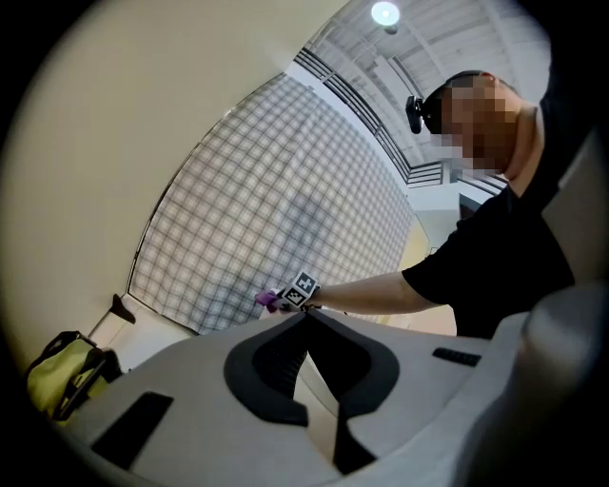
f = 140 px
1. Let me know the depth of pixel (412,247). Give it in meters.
~1.61 m
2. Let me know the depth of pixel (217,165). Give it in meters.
~0.63 m
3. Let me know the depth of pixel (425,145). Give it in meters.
~3.15 m
